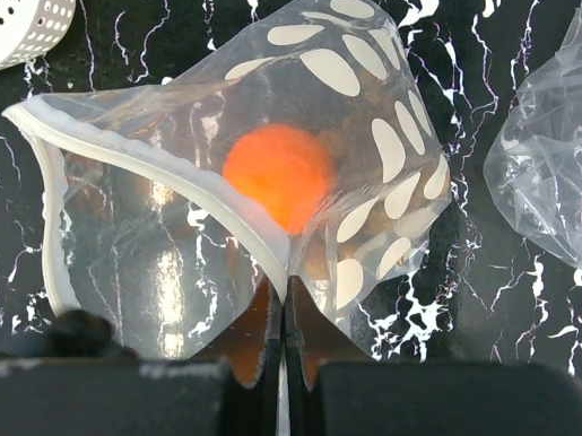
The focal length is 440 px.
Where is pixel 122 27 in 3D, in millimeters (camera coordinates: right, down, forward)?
(-134, -152, 352)

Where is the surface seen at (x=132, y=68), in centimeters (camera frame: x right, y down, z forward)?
(-12.8, -12.1, 35.7)

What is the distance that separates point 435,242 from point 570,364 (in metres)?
0.161

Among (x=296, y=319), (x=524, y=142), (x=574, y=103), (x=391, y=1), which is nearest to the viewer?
(x=296, y=319)

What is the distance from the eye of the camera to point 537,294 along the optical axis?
14.44 inches

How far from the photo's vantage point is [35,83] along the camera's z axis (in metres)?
0.365

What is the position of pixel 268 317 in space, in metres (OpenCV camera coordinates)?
(-0.005, 0.023, 0.102)

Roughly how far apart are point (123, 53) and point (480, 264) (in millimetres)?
339

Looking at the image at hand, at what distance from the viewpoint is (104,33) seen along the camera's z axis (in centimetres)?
35.4

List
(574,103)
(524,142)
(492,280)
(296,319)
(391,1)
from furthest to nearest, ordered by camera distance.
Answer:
(492,280)
(391,1)
(574,103)
(524,142)
(296,319)

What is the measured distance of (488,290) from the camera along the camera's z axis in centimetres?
36.9

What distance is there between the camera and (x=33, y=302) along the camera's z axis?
401 millimetres

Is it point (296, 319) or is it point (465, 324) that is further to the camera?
point (465, 324)

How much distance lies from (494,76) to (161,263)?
11.08 inches

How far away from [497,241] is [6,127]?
1.391 ft

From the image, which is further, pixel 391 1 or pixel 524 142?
pixel 391 1

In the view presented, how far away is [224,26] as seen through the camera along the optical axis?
347 mm

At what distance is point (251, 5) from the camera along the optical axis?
34.3 cm

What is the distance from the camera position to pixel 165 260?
276 mm

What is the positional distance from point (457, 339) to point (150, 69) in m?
0.341

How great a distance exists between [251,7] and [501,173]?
22.2cm

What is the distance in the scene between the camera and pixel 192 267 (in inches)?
10.91
